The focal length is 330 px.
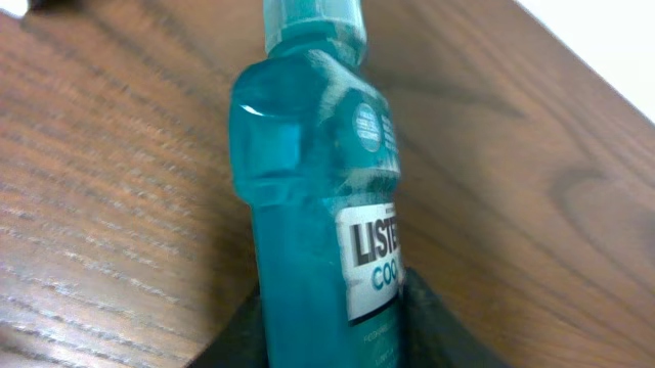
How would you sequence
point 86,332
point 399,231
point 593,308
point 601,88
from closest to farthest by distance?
point 86,332 → point 399,231 → point 593,308 → point 601,88

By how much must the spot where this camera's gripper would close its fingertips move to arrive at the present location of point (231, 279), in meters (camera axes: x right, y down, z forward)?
(-0.033, 0.000, 0.023)

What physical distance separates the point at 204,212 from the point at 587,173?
0.727 ft

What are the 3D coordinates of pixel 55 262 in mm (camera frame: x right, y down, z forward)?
(-82, 24, 100)

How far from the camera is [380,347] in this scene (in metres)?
0.073

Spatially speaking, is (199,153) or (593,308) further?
(593,308)

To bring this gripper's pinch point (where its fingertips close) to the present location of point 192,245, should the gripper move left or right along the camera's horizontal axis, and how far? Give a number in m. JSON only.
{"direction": "left", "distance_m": 0.045}

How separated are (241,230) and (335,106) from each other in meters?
0.068

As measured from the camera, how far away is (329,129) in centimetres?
7.0

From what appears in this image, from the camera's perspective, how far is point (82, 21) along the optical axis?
0.109m

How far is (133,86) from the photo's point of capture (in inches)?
4.43

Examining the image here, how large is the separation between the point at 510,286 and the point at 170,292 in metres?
0.158

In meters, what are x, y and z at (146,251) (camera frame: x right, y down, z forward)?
(-0.059, 0.023, 0.109)

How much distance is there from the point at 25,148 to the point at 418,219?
145mm

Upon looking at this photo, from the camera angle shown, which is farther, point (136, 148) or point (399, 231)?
point (399, 231)

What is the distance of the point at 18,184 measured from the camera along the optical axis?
0.098 meters

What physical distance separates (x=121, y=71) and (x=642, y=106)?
31.3 centimetres

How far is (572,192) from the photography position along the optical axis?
0.194m

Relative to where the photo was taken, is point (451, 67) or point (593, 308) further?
point (593, 308)

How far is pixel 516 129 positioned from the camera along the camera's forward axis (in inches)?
7.14

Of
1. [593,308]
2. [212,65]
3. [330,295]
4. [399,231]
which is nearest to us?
[330,295]

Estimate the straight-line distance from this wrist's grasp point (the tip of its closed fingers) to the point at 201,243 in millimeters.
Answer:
50

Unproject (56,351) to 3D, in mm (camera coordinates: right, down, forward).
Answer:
(-79, 50, 98)

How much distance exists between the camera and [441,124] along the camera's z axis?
0.530ft

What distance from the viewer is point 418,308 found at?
7.3 cm

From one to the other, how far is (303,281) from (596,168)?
22.3cm

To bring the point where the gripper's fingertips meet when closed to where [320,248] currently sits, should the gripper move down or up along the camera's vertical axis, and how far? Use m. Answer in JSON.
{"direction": "up", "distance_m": 0.021}
